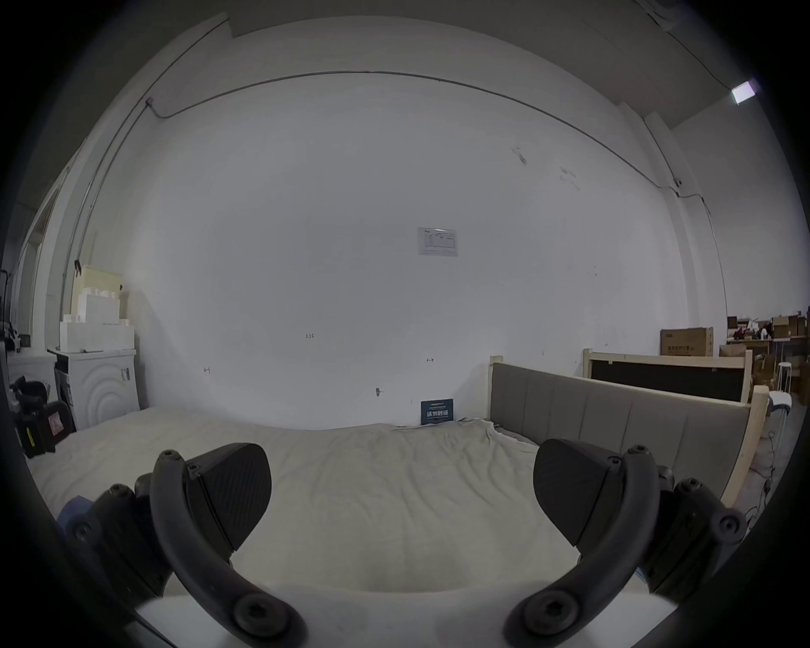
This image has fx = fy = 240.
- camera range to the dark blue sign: 48.1 inches.
